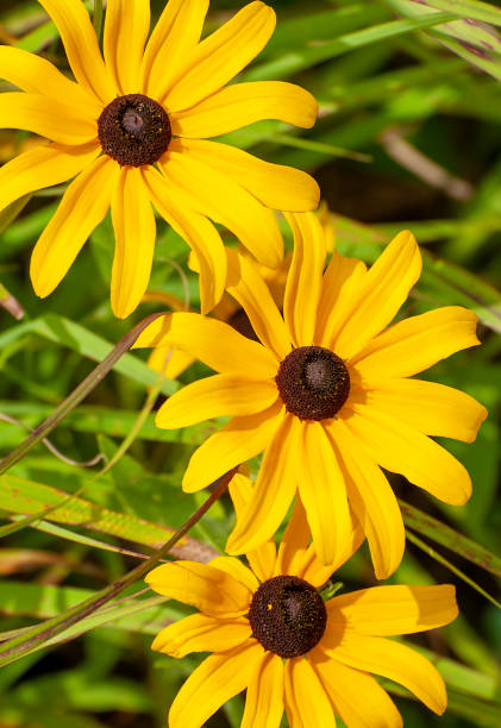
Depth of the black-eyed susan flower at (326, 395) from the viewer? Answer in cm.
24.7 centimetres from the camera.
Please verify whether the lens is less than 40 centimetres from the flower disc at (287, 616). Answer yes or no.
yes
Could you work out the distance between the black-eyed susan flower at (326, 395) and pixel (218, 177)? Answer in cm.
Straight line: 4.6 centimetres.
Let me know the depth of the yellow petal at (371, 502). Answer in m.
Somewhere near 0.247 metres.
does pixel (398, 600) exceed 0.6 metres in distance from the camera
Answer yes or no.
no
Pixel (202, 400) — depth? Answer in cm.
I'd estimate 24.2 centimetres.
